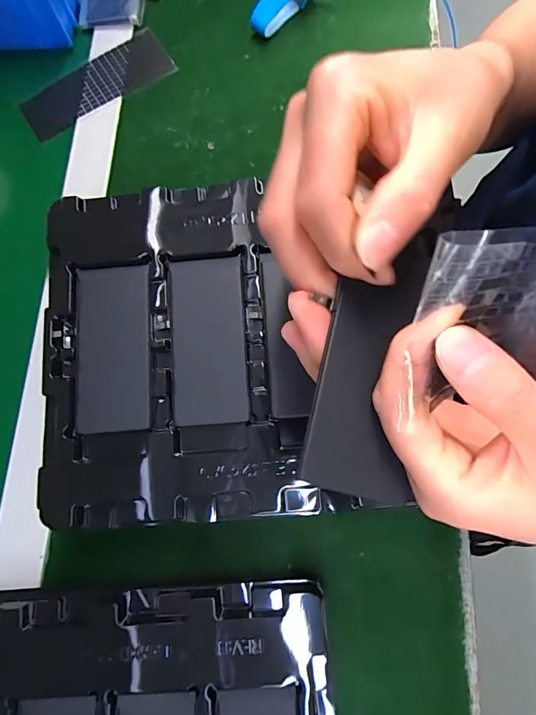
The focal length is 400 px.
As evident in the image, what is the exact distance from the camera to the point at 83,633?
254 millimetres

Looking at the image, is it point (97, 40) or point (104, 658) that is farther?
point (97, 40)

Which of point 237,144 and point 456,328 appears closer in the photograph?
point 456,328

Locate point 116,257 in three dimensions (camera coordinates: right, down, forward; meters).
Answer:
(-0.101, -0.067, 0.265)

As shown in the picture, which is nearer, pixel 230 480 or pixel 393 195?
pixel 393 195

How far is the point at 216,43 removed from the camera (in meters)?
0.388

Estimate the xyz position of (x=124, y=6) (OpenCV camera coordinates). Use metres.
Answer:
(-0.141, -0.345, 0.390)

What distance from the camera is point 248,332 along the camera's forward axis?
259 mm

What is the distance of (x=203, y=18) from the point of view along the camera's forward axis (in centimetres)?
39.6

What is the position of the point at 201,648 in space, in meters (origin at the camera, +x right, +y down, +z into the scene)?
(-0.041, 0.181, 0.247)

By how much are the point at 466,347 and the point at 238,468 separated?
0.152 m

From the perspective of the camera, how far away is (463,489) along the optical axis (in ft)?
0.451

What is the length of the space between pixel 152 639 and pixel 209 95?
44.2 centimetres

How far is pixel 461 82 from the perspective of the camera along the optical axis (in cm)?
14.6

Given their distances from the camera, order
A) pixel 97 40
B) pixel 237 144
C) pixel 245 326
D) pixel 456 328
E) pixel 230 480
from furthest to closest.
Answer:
pixel 97 40, pixel 237 144, pixel 245 326, pixel 230 480, pixel 456 328

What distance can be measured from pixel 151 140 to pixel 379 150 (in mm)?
287

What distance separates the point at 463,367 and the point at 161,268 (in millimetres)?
201

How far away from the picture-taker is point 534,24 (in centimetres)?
28.3

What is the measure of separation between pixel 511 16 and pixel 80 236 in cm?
34.7

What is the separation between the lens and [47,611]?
10.21 inches

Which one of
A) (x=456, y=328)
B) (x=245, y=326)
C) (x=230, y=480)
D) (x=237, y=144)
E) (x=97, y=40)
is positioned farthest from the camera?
(x=97, y=40)

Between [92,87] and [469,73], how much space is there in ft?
1.189

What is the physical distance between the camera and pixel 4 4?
354mm
